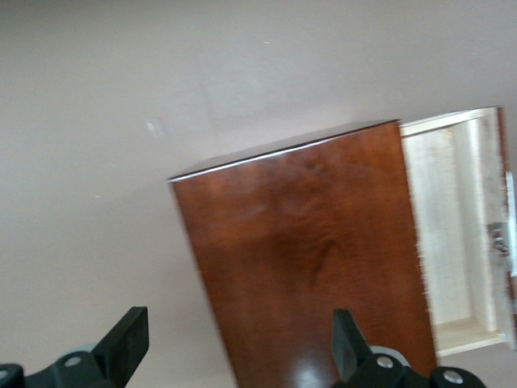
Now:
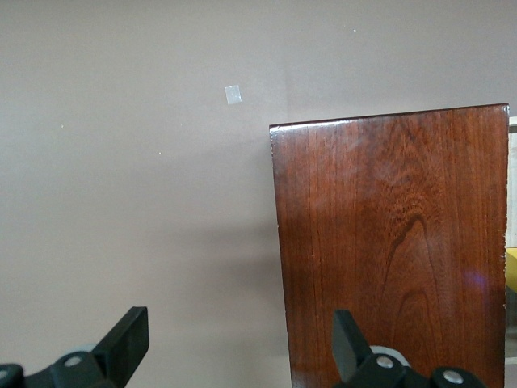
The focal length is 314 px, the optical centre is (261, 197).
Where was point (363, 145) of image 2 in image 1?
[264, 183]
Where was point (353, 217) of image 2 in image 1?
[269, 252]
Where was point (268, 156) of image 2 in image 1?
hidden
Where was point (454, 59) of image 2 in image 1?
[371, 56]
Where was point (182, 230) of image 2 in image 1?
[135, 266]
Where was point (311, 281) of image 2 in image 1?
[241, 318]
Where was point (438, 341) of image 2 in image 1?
hidden
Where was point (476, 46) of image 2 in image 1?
[390, 40]
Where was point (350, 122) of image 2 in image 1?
[247, 162]
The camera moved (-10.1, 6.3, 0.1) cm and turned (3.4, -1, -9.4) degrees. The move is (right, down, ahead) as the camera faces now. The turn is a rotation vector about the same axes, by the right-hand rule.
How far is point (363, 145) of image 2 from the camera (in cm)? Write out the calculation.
Same point in image 1: (264, 183)
Lens distortion: small
Without the rotation = (264, 183) rotated by (-3.4, 1, 9.4) degrees = (270, 203)
Parallax in x = 270 − 363 = -93 px
Pixels from centre = 270 − 261 = 9 px
Depth = (focal length × move right − pixels from centre × move ahead) ÷ parallax = (314 × (-10.1) − 9 × 0.1) ÷ (-93) = (-3171.4 − 0.9) ÷ (-93) = -3172.3 ÷ (-93) = 34.1 cm
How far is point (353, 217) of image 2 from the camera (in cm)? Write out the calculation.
Same point in image 1: (269, 252)
Lens distortion: small
Without the rotation = (269, 252) rotated by (-3.4, 1, 9.4) degrees = (264, 272)
Parallax in x = 264 − 353 = -89 px
Pixels from centre = 264 − 261 = 3 px
Depth = (focal length × move right − pixels from centre × move ahead) ÷ parallax = (314 × (-10.1) − 3 × 0.1) ÷ (-89) = (-3171.4 − 0.3) ÷ (-89) = -3171.7 ÷ (-89) = 35.6 cm
